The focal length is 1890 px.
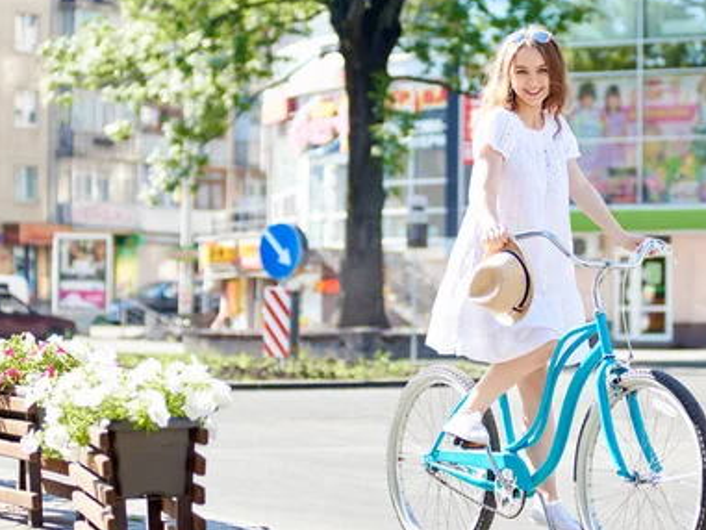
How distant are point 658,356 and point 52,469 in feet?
95.6

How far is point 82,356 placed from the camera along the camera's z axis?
9.06 metres

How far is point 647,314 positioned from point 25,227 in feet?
122

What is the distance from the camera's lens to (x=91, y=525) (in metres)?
7.16

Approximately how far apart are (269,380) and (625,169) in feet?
72.1

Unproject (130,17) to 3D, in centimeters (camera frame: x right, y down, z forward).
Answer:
(-356, -397, 3039)

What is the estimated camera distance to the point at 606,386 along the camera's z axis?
6709 mm

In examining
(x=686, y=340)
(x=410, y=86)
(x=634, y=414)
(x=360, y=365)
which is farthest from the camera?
(x=410, y=86)

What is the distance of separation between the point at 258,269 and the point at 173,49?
86.9 feet

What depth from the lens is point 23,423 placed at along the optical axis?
830cm

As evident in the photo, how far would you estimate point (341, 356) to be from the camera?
2908 cm

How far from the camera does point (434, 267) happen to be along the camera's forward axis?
50647 mm

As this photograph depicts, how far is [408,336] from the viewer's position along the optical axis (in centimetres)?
3046

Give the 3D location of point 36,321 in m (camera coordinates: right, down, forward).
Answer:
(-7.44, 1.33, 44.72)

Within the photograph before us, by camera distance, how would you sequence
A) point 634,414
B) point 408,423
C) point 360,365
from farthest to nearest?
point 360,365 > point 408,423 > point 634,414

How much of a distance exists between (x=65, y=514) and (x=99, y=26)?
22.4 metres

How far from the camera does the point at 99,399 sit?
677cm

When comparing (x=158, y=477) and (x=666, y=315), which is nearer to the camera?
(x=158, y=477)

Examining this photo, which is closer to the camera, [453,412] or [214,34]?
[453,412]

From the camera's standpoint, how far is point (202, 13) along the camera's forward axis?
28941 millimetres

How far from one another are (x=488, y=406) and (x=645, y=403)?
870 mm

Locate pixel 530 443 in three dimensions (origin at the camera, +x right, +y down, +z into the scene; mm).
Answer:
(667, 670, 7073)
